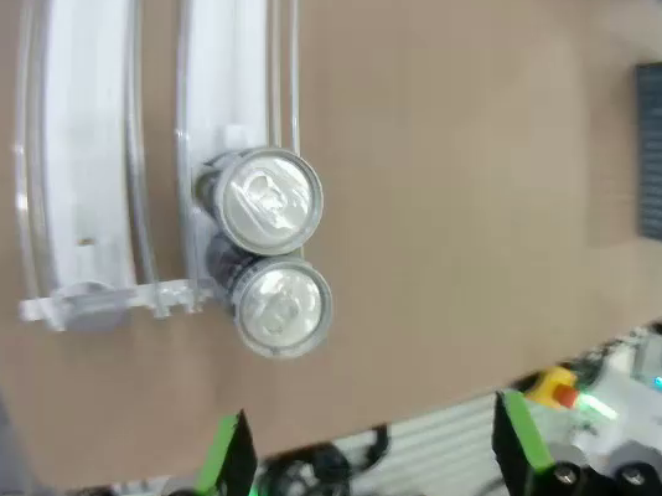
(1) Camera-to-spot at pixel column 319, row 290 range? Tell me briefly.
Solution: Somewhere near 24.4 cm.
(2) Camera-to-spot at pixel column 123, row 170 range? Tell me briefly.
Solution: Somewhere near 32.3 cm.
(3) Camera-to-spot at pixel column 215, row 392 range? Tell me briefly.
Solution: Somewhere near 38.5 cm.
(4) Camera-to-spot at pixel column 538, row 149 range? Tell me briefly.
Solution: Somewhere near 48.3 cm.
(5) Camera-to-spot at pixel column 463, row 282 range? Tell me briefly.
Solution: Somewhere near 46.8 cm.
